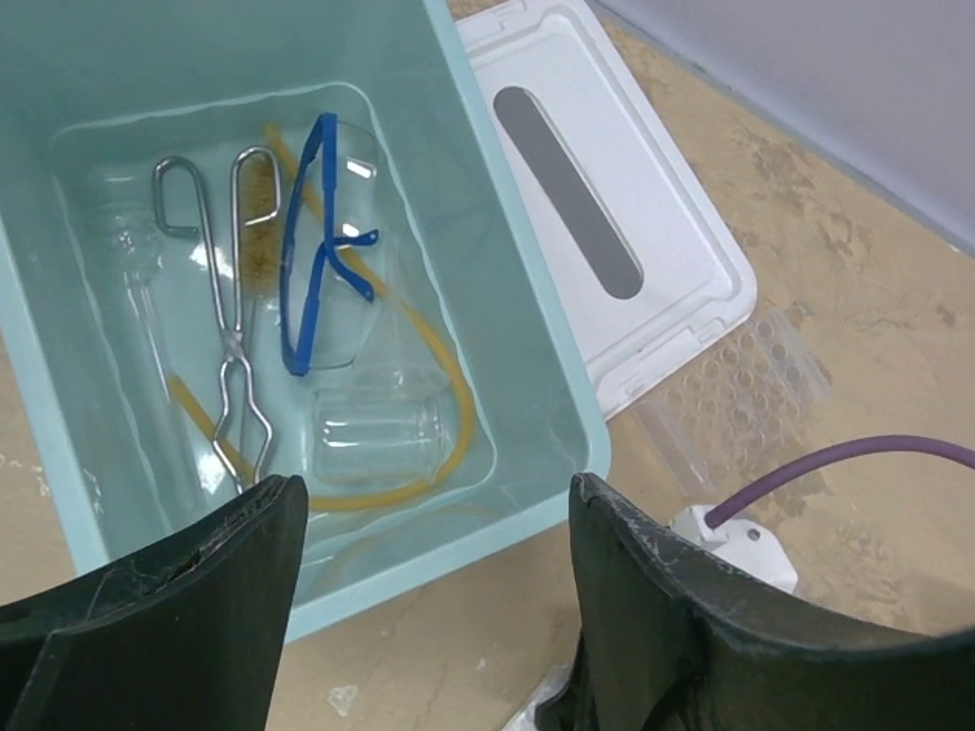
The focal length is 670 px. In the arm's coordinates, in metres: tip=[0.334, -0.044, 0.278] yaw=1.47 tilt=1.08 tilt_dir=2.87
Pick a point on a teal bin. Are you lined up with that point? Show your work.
Teal bin: pixel (81, 88)
Spot straight below the gripper: (321, 513)
Gap right in the image ≈ -0.136 m
Gap up in the image ≈ 0.201 m
Image right, in the arm's axes = (cos(yaw), sin(yaw)) = (cos(1.47), sin(1.47)) = (0.101, 0.995)
Image up, in the arm's axes = (-sin(yaw), cos(yaw)) = (-0.995, 0.101)
Move = gap right * image right + gap up * image up = -0.136 * (0.101, 0.995) + 0.201 * (-0.995, 0.101) = (-0.214, -0.115) m
New position = tip + move = (0.334, -0.044) + (-0.214, -0.115) = (0.120, -0.159) m
Distance to move = sqrt((-0.214)^2 + (-0.115)^2) = 0.243 m
Lined up (within 0.02 m)? 0.243 >= 0.02, so no
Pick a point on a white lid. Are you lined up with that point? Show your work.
White lid: pixel (659, 289)
Spot straight below the gripper: (321, 513)
Gap right in the image ≈ 0.225 m
Gap up in the image ≈ 0.158 m
Image right, in the arm's axes = (cos(yaw), sin(yaw)) = (cos(1.47), sin(1.47)) = (0.101, 0.995)
Image up, in the arm's axes = (-sin(yaw), cos(yaw)) = (-0.995, 0.101)
Move = gap right * image right + gap up * image up = 0.225 * (0.101, 0.995) + 0.158 * (-0.995, 0.101) = (-0.134, 0.240) m
New position = tip + move = (0.334, -0.044) + (-0.134, 0.240) = (0.200, 0.196) m
Distance to move = sqrt((-0.134)^2 + 0.240^2) = 0.275 m
Lined up (within 0.02 m)? 0.275 >= 0.02, so no
